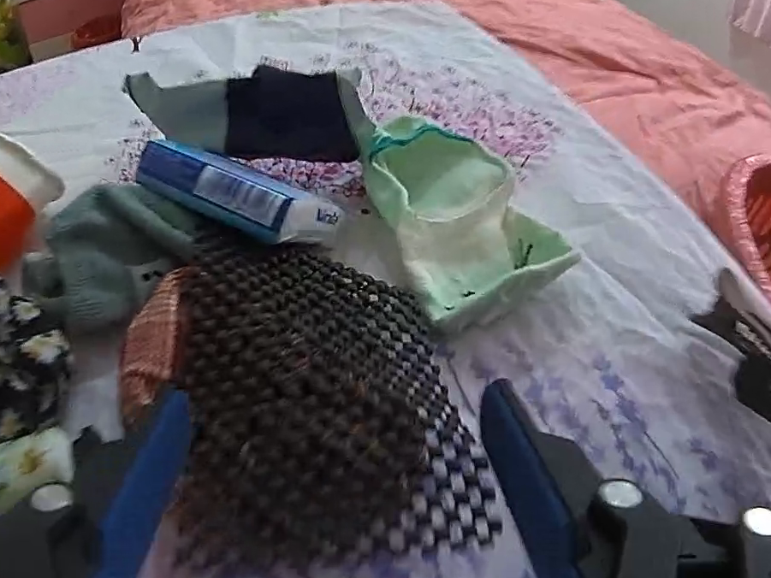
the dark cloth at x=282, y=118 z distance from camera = 204 millimeters
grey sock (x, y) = x=111, y=255
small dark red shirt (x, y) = Not visible
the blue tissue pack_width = 21 millimeters
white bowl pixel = White bowl not visible
